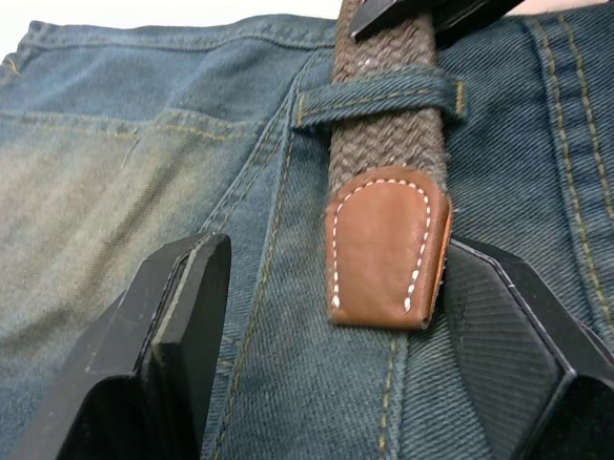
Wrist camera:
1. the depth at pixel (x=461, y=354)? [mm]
80 millimeters
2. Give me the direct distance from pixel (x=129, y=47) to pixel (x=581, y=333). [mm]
234 millimeters
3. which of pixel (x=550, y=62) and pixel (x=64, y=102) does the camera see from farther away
Pixel (x=64, y=102)
